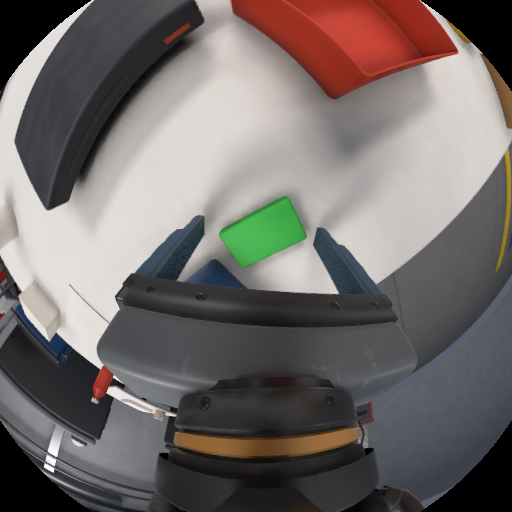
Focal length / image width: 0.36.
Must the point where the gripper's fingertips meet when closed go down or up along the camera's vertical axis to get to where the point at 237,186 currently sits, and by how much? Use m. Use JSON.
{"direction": "up", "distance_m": 0.048}

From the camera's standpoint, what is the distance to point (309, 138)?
16.5 cm

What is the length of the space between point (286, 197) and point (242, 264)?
9.5cm

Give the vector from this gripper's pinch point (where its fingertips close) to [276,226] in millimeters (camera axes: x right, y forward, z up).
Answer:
(17, -7, 3)

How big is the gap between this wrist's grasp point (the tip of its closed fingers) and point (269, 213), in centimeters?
2.3

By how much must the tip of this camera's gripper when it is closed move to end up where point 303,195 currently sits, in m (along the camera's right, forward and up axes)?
(0.049, -0.008, 0.040)

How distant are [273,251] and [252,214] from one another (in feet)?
0.17

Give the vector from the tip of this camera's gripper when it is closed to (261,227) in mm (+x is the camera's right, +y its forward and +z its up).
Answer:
(1, -6, 2)

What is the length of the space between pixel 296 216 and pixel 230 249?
0.278 ft

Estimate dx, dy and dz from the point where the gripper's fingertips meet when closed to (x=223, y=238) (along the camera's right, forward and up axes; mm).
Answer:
(-42, 0, -10)

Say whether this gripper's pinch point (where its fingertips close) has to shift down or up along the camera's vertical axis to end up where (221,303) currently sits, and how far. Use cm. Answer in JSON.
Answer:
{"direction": "down", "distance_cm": 4.8}

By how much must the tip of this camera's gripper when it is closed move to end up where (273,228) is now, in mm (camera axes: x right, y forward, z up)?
(14, -6, 1)

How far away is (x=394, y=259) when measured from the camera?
23.9cm

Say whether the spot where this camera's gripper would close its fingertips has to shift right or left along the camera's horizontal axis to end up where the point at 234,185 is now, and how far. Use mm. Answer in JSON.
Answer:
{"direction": "left", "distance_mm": 29}

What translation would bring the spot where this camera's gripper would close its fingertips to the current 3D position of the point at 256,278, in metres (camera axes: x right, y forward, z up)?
(-0.005, 0.050, -0.061)

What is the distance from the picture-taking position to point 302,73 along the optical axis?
124mm

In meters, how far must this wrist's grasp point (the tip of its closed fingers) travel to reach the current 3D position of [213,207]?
0.06

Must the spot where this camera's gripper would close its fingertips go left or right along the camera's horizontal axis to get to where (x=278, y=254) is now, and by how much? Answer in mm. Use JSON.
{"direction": "right", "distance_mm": 24}

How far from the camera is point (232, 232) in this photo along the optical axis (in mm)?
203

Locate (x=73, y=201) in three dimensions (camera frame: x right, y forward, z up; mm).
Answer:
(-309, 189, 92)
